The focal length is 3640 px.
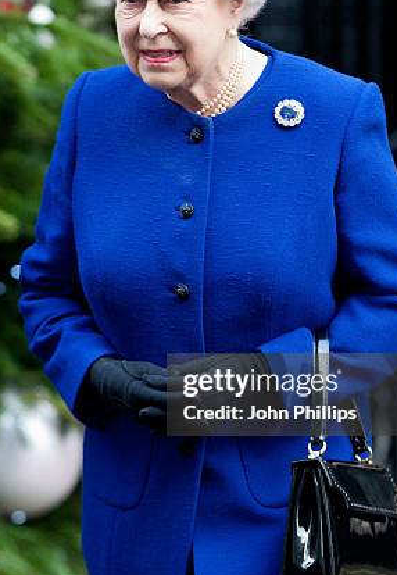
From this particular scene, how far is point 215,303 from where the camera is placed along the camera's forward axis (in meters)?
5.64

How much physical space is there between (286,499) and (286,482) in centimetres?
3

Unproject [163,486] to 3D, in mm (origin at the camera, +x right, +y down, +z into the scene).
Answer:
(-56, 313, 5734)

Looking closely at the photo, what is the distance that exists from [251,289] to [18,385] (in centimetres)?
402

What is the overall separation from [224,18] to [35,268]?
2.11 ft

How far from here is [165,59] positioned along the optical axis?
18.1 ft

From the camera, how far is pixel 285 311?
221 inches

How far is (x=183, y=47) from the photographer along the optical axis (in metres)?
5.52

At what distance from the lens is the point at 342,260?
18.8 ft

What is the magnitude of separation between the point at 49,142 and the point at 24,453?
3.40 ft

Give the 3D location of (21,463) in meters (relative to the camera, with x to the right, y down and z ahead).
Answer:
(-0.45, 0.45, 9.30)

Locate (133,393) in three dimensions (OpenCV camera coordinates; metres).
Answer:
(-0.10, 0.16, 5.44)

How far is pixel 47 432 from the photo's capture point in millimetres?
9397

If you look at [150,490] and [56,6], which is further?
[56,6]

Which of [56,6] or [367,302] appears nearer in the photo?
[367,302]

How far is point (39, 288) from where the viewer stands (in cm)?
606

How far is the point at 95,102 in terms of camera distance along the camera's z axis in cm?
601

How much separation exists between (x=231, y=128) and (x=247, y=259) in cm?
28

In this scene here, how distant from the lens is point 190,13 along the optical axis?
5489 millimetres

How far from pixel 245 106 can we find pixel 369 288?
384 mm

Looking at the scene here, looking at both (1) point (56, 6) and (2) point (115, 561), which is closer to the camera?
(2) point (115, 561)
